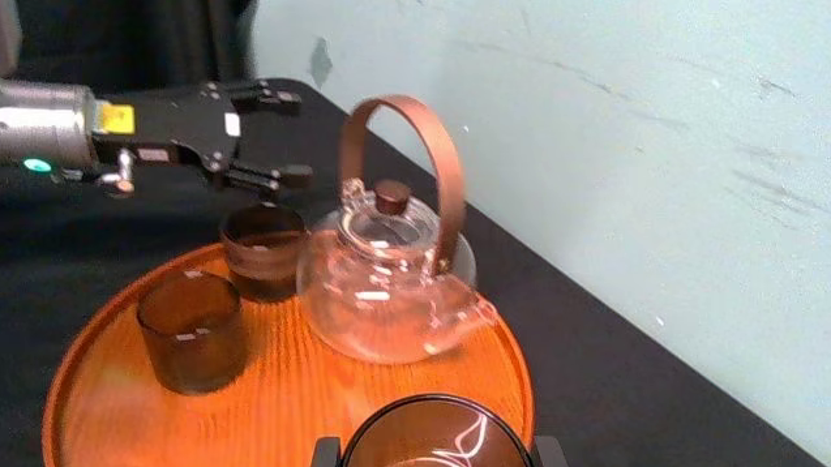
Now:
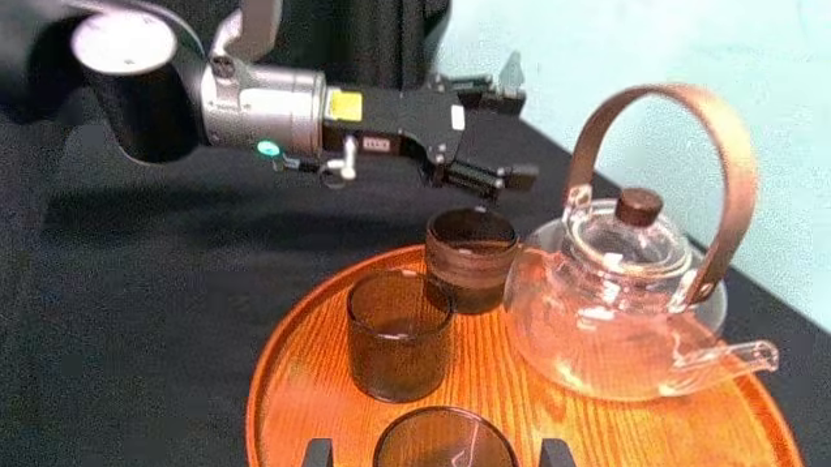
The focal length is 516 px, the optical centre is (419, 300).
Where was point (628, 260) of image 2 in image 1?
[390, 244]
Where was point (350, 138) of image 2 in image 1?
[124, 151]
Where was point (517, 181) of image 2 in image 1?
[295, 180]
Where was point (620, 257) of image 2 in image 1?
[383, 243]
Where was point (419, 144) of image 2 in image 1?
[195, 152]
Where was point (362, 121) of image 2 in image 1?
[134, 133]
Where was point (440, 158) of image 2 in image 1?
[215, 166]
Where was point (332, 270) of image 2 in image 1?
[135, 275]
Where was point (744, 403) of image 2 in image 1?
[500, 349]
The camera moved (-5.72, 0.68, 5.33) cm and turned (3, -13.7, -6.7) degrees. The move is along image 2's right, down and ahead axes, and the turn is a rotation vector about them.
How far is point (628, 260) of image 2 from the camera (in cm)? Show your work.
In image 1: (390, 244)
Lens distortion: small
Corrected for the turn = (390, 244) rotated by (-3, 13.7, 6.7) degrees = (519, 275)
Disparity in x = 519 − 628 = -109 px
Pixels from centre = 519 − 419 = 100 px
Depth = (focal length × move right − pixels from centre × move ahead) ÷ disparity = (516 × (-5.72) − 100 × 5.33) ÷ (-109) = (-2951.52 − 533) ÷ (-109) = -3484.52 ÷ (-109) = 32.0 cm
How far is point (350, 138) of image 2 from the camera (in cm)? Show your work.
In image 1: (124, 151)
Lens distortion: small
Corrected for the turn = (124, 151) rotated by (-3, 13.7, 6.7) degrees = (288, 169)
Disparity in x = 288 − 350 = -62 px
Pixels from centre = 288 − 419 = -131 px
Depth = (focal length × move right − pixels from centre × move ahead) ÷ disparity = (516 × (-5.72) − (-131) × 5.33) ÷ (-62) = (-2951.52 − (-698.23)) ÷ (-62) = -2253.29 ÷ (-62) = 36.3 cm
